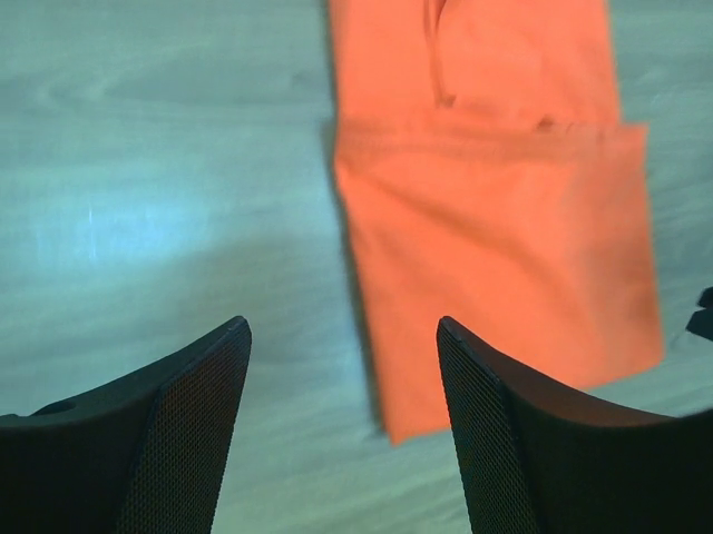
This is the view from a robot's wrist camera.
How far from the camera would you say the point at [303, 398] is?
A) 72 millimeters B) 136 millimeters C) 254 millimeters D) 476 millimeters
C

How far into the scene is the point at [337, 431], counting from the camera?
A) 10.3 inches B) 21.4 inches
A

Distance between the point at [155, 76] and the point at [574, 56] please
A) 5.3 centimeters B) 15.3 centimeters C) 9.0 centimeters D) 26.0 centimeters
D

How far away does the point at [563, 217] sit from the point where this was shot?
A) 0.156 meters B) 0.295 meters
B

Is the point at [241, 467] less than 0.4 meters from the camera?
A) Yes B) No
A

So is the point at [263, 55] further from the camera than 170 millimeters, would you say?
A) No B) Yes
B

